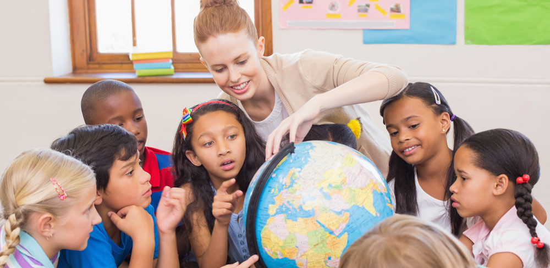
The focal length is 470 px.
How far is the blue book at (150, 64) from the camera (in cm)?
380.5
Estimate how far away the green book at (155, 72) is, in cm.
378.5
